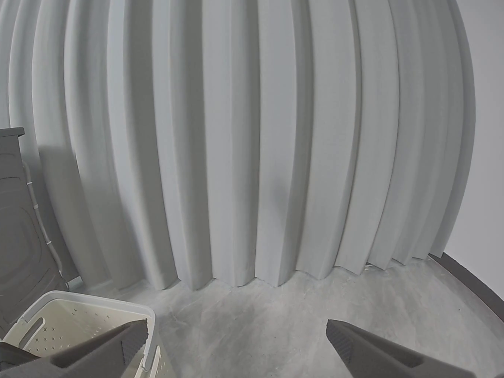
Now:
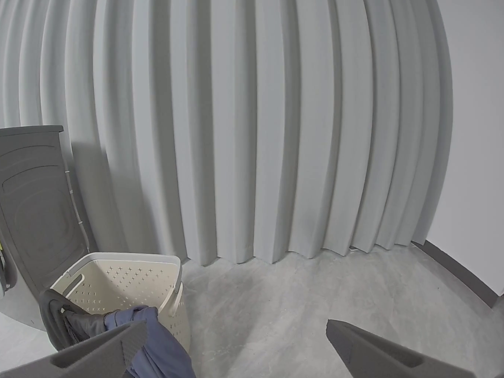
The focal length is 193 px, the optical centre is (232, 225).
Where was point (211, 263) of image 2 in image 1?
[206, 286]
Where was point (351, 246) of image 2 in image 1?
[367, 263]
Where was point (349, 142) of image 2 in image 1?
[371, 143]
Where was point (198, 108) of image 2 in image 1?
[185, 98]
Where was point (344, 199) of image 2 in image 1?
[363, 210]
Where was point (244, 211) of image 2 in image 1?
[244, 227]
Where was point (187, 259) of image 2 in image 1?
[177, 280]
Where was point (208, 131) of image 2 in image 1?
[198, 128]
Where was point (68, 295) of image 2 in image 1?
[26, 345]
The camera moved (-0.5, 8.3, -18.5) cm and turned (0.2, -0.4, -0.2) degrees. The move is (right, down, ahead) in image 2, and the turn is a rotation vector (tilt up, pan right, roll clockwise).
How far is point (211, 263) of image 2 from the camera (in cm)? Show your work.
Same point in image 1: (206, 286)
Lens distortion: small
Without the rotation = (206, 286) rotated by (-0.2, 0.4, 0.2) degrees = (207, 287)
Parallax in y = 287 - 263 = 24 px
Pixels from centre = 287 - 225 = 62 px
Depth = (focal length * move down - pixels from centre * move ahead) / parallax = (193 * 8.3 - 62 * (-18.5)) / 24 = (1601.9 - (-1147)) / 24 = 2748.9 / 24 = 114.5 cm
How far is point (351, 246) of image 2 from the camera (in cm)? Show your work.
Same point in image 1: (367, 263)
Lens distortion: too large to triangulate
Estimated depth ~ 117.6 cm
